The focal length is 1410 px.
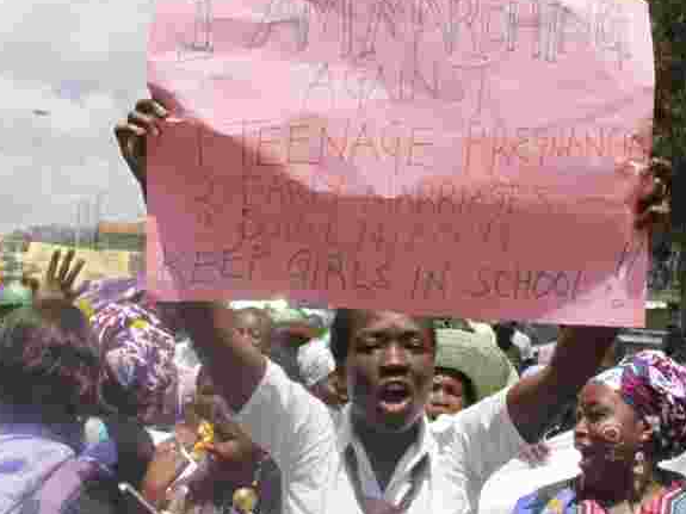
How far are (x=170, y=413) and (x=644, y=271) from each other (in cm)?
162

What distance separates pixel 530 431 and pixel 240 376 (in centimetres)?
66

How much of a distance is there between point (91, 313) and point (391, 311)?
204cm

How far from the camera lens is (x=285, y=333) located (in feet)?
25.4

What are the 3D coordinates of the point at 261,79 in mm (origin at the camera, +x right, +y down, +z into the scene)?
(-185, -407, 3260)

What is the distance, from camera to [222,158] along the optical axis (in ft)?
10.5

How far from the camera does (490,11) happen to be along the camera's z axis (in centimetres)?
332

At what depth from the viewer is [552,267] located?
3.21 metres

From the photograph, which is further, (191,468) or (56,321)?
(191,468)

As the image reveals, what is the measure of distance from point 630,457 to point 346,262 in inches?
34.3

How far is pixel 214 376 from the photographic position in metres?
3.13

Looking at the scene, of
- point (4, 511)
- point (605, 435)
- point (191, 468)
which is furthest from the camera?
point (191, 468)

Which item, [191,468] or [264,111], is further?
[191,468]

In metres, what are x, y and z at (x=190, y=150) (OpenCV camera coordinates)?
(-0.34, -0.24, 3.19)

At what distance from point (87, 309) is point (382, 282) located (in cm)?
241

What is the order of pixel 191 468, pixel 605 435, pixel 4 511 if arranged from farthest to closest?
pixel 191 468
pixel 605 435
pixel 4 511

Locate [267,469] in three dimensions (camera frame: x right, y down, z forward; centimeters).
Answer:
(-23, 66, 438)

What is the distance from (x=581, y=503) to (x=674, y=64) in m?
16.1

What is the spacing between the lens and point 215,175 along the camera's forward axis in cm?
320

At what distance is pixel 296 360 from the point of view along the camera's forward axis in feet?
21.6

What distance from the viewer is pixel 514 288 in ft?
10.5

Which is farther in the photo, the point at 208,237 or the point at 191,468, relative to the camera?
the point at 191,468

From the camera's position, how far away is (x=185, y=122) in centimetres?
318
